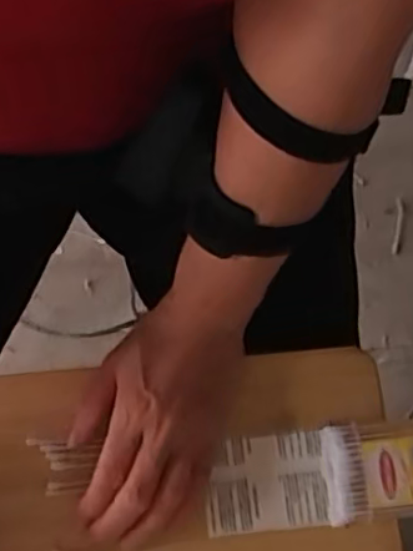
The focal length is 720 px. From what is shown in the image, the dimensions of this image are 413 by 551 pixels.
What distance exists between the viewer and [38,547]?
0.424 metres

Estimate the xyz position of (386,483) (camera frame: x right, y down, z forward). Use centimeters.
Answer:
(10.8, 12.7, 44.1)

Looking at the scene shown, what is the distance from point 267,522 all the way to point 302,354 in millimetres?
109

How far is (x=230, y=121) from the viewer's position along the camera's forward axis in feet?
1.148

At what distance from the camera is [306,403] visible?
46.1 cm

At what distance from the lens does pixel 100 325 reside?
3.118ft

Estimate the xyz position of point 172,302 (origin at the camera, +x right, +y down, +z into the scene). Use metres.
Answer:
(-0.021, 0.017, 0.430)

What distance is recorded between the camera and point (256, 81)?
32.5 cm

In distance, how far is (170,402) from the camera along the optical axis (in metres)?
0.418

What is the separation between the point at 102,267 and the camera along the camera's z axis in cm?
97.3

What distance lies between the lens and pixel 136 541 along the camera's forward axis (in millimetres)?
424

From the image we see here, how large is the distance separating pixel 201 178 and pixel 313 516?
0.718 feet

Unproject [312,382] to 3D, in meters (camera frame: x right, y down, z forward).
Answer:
(0.067, 0.069, 0.465)

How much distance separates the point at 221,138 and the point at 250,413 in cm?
18.2

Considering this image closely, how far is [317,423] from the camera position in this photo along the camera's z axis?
0.457 metres

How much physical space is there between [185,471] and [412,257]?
68.8 cm

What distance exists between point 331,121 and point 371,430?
0.218 m
